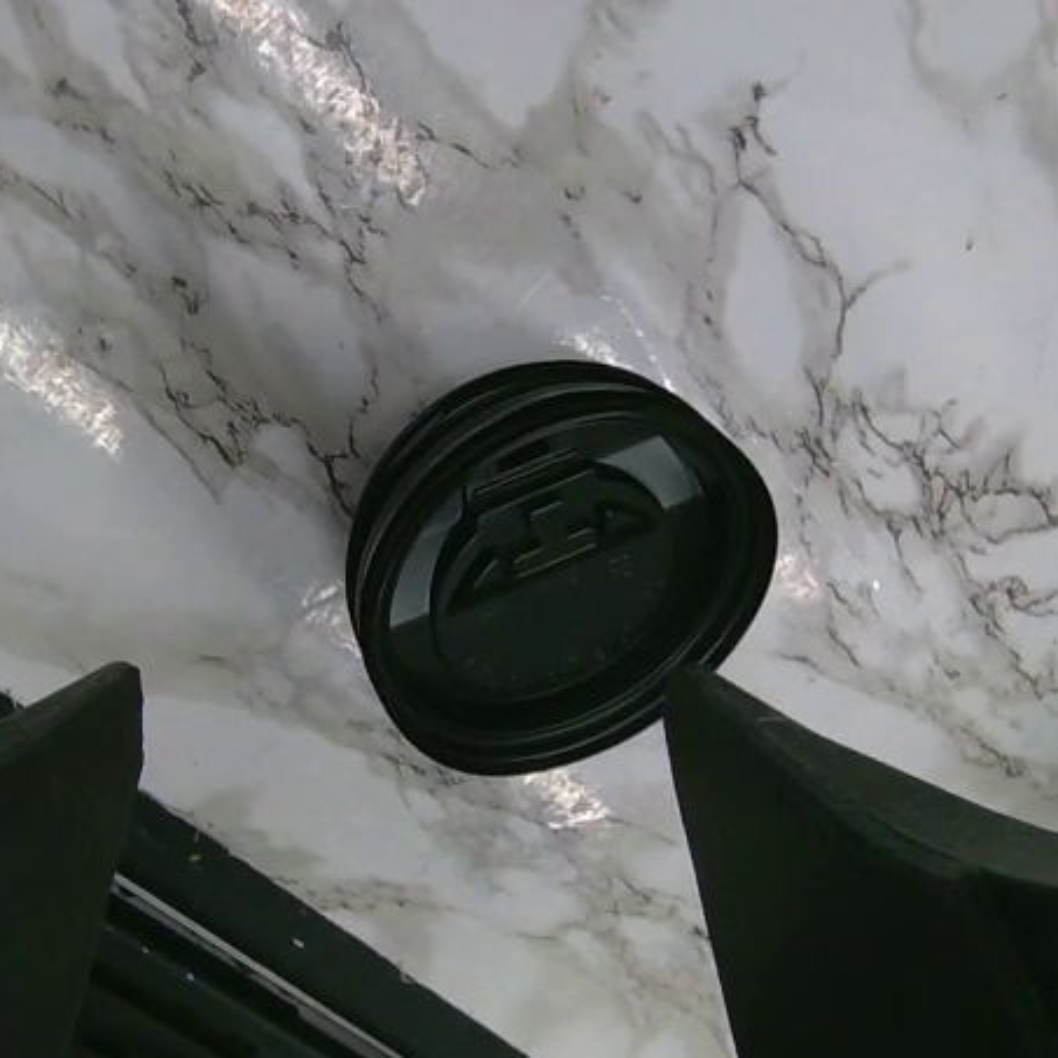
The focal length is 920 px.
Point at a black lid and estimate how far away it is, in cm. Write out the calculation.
Location: (564, 538)
Endpoints: (384, 704), (705, 418)
Apparent span = sqrt((705 - 384)^2 + (704 - 418)^2) = 430 px
True span ≈ 8.9 cm
Depth = focal length * true span / apparent span = 920 * 8.9 / 430 = 19.0 cm
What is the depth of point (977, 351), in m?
0.23
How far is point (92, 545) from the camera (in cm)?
21.0
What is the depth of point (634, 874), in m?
0.27
